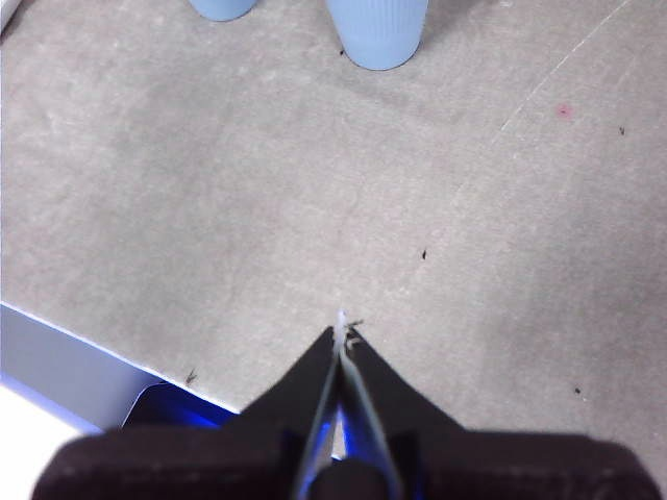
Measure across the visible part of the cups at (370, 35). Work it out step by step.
Actual size ≈ 5.4 cm
Opposite edges: (339, 35), (421, 35)
Size in the image = 421 - 339 = 82 px
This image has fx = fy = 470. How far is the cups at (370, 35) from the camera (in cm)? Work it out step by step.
Depth = focal length * actual size / size in the image = 470 * 5.4 / 82 = 31.0 cm
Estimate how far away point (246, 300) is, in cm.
30.3
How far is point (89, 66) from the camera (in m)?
0.375
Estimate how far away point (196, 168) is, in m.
0.335
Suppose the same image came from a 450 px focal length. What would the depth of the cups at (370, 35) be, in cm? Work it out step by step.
Depth = focal length * actual size / size in the image = 450 * 5.4 / 82 = 29.6 cm
